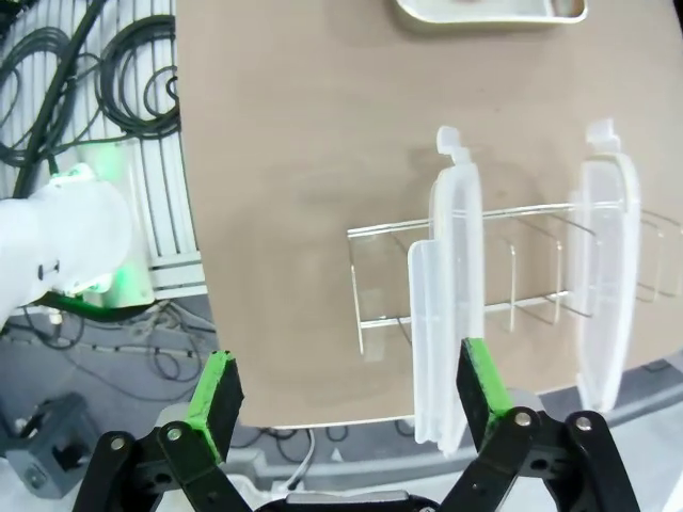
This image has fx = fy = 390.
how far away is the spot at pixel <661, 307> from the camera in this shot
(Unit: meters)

Approximately 0.36 m

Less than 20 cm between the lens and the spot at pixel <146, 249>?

Nope

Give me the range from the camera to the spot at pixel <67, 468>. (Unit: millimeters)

Approximately 1155 mm

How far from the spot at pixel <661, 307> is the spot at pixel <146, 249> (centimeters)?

Approximately 69 cm

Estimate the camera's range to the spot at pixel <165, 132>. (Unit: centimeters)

Approximately 46 cm

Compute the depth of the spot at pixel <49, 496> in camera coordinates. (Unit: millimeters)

Approximately 1039 mm

